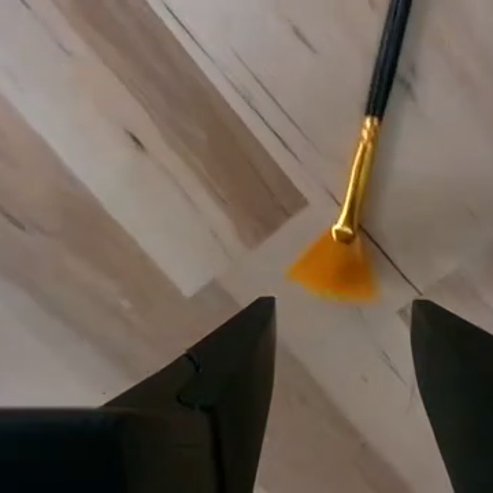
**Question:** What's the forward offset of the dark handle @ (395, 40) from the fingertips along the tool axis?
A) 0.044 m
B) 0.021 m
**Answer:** B

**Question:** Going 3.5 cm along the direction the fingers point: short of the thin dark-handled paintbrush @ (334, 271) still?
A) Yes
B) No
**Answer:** B

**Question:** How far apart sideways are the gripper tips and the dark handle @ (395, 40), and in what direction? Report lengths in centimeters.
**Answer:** right by 1.1 cm

